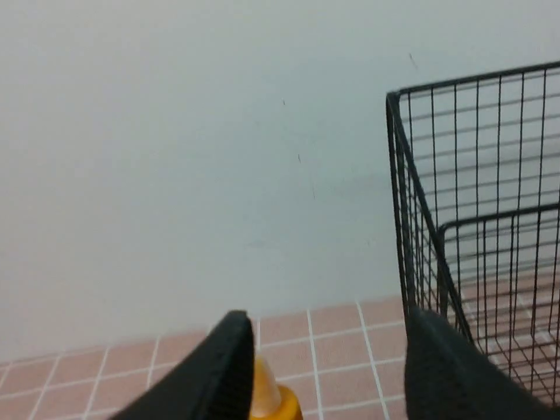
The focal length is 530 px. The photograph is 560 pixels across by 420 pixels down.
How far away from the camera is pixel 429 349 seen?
0.315ft

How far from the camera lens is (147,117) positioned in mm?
421

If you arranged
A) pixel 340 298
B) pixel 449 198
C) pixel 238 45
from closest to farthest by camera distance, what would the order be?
1. pixel 238 45
2. pixel 449 198
3. pixel 340 298

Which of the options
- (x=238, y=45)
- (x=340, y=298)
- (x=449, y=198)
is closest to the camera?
(x=238, y=45)

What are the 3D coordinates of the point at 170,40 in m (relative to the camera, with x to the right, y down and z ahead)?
(-0.079, -0.123, 0.394)

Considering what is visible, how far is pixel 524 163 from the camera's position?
0.439 metres

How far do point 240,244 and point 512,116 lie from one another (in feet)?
0.844

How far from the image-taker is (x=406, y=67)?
0.404m

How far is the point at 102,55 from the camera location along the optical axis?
0.398 m

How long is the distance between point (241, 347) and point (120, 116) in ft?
1.161

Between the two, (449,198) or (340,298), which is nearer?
(449,198)

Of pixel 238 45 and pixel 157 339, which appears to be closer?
pixel 238 45

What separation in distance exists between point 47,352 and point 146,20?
338 mm

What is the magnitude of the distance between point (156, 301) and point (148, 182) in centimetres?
12.6

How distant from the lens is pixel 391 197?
45.9 centimetres

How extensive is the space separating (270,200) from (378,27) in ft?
0.546

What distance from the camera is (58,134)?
1.397 feet

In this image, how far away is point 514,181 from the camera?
0.447 m

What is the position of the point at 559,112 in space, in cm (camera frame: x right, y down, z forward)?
(22.9, -8.0, 42.0)

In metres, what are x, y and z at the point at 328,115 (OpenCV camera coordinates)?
(0.039, -0.076, 0.422)

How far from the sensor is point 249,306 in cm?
51.4

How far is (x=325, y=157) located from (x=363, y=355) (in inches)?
6.84

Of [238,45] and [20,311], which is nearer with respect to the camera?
[238,45]
